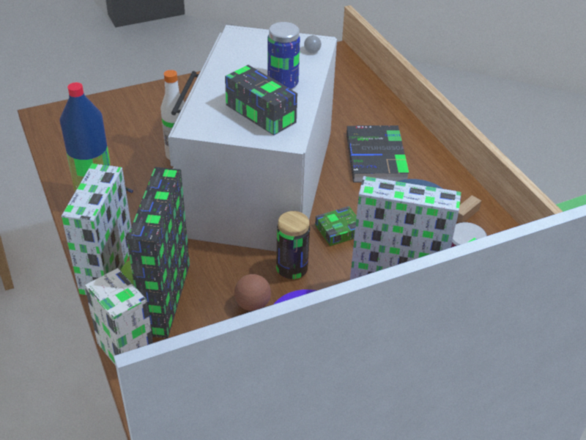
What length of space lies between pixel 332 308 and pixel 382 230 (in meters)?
0.423

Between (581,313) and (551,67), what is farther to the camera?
(551,67)

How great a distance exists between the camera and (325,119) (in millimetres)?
1867

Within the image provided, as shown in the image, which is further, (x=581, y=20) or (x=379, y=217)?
(x=581, y=20)

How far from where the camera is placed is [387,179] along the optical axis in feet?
6.263

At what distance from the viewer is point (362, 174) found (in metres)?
1.897

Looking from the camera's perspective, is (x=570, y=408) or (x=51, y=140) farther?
(x=51, y=140)

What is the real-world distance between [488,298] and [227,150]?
594mm

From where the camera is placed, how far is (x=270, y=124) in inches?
61.83

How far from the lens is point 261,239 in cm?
171.5

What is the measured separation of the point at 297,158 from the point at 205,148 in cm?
18.4

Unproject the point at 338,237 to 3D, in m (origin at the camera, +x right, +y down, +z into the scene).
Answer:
(0.098, 0.039, 1.738)

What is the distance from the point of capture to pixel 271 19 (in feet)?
13.890

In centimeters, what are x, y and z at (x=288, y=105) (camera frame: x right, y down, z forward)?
(-0.9, -22.4, 156.6)

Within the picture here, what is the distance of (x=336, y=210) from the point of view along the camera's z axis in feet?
5.877

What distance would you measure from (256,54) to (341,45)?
2.067ft

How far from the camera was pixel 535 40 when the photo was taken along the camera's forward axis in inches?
150.22
